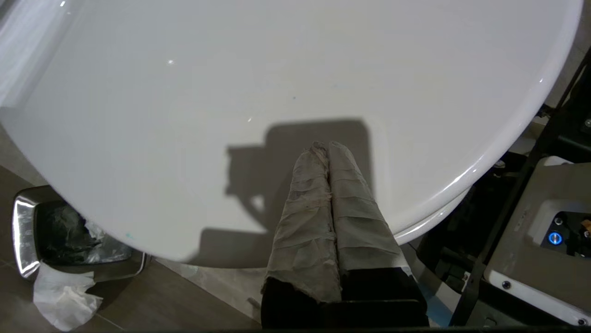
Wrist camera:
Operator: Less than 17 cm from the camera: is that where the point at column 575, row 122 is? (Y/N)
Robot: N.
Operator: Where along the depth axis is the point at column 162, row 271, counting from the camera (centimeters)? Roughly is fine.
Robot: 81
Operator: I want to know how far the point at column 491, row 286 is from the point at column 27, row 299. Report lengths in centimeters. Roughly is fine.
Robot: 74
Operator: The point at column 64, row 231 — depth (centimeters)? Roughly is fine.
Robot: 60
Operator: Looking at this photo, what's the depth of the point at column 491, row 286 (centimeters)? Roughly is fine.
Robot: 42
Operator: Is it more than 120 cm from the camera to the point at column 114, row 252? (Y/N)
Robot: N.
